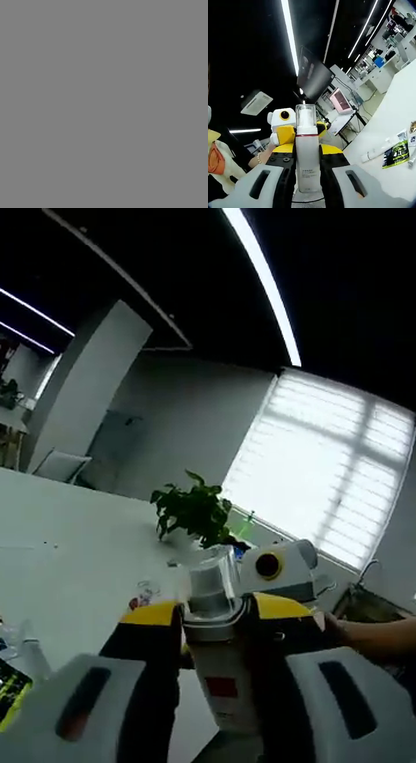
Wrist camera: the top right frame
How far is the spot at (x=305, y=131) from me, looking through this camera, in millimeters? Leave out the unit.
105
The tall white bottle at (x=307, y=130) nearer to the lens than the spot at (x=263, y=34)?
yes
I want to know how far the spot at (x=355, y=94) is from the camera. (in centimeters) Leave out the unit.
378.9
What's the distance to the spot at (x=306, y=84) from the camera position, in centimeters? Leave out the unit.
95.2
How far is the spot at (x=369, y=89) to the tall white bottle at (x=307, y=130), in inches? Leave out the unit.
162.8
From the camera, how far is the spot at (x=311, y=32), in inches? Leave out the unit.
82.5
